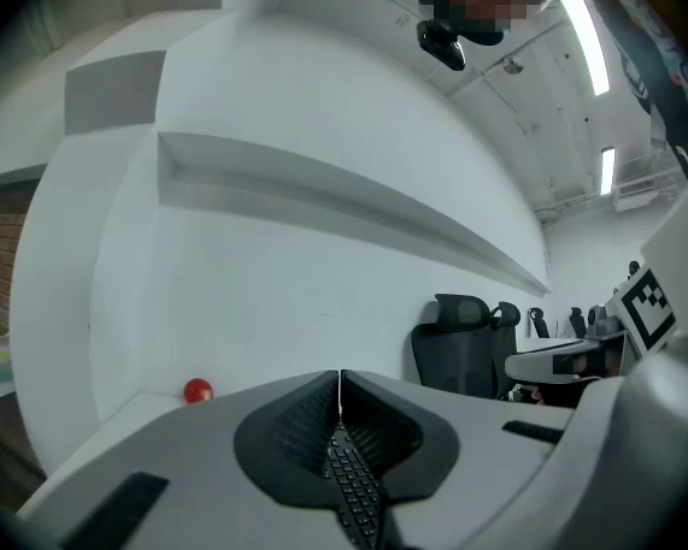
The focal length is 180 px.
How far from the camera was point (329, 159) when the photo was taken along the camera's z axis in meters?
0.522

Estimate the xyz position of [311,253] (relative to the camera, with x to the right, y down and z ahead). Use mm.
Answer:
(-113, -76, 628)

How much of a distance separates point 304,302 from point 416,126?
3.547 feet

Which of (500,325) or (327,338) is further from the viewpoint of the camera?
(500,325)

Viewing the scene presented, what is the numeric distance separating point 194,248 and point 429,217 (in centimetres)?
94.9

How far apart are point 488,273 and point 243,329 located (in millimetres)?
1706

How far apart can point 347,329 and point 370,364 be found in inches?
7.11

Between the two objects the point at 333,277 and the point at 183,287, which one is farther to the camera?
the point at 333,277

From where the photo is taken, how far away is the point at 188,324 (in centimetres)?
42.1

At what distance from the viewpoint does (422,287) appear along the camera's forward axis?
2.823ft

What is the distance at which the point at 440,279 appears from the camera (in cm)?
93.9

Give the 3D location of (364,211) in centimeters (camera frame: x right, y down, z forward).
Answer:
(8.8, -27.6, 76.3)

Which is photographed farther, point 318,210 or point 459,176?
point 459,176

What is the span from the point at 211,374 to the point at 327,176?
735 mm

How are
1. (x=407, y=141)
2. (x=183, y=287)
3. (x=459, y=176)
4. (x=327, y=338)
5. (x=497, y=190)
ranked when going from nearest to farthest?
(x=183, y=287), (x=327, y=338), (x=407, y=141), (x=459, y=176), (x=497, y=190)

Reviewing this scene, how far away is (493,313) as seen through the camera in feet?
3.597

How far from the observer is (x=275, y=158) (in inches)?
19.26

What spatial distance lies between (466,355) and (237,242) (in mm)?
1106

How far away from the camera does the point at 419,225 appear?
89.9cm

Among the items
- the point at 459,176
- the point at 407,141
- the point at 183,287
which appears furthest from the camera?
the point at 459,176

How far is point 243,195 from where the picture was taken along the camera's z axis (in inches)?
21.53

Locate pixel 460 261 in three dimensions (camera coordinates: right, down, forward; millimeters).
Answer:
(761, -92, 1075)

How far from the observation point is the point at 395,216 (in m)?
0.825
